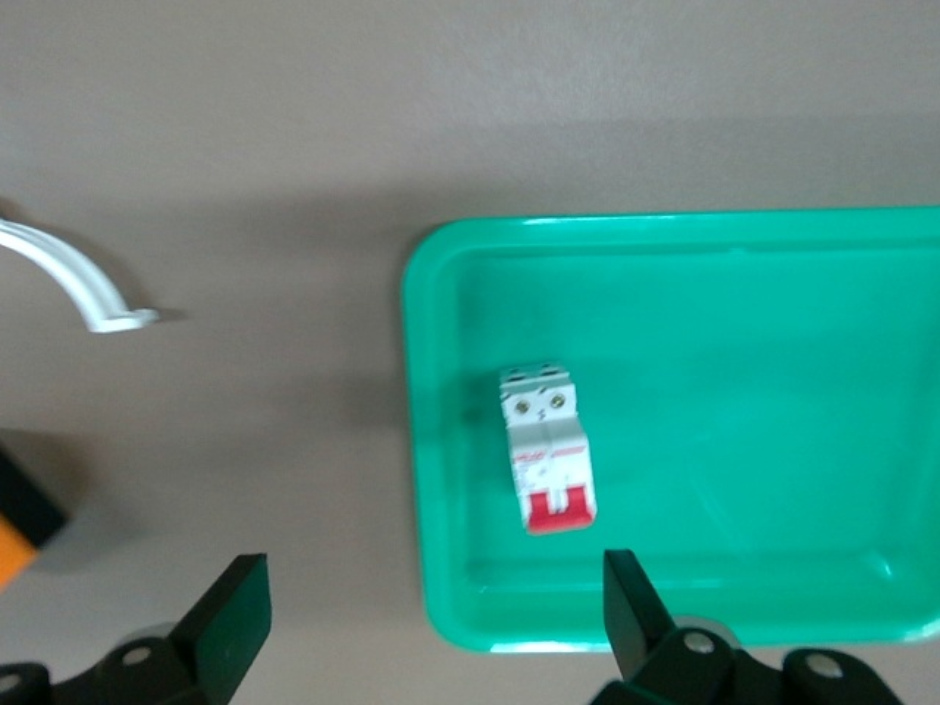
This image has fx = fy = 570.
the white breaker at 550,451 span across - 3.6 cm
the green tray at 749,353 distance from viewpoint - 31.5 cm
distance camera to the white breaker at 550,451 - 26.3 cm
